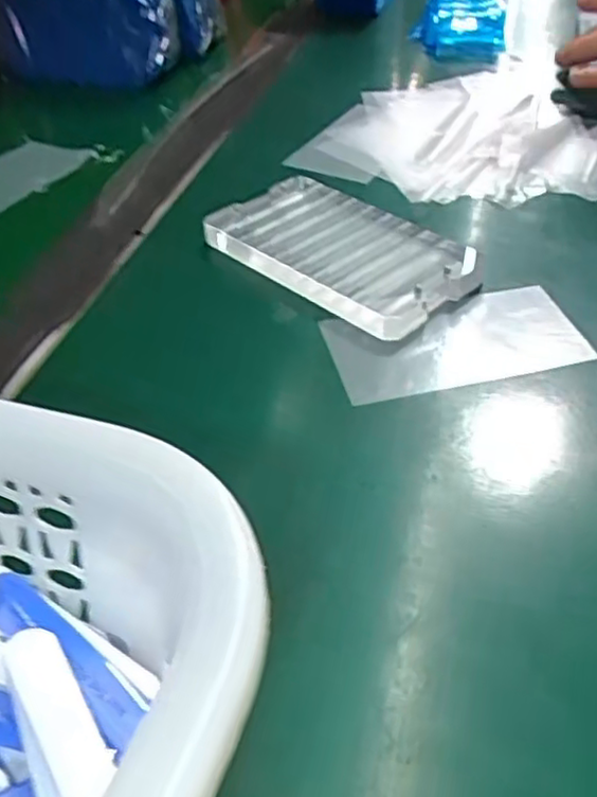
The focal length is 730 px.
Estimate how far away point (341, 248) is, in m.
0.337
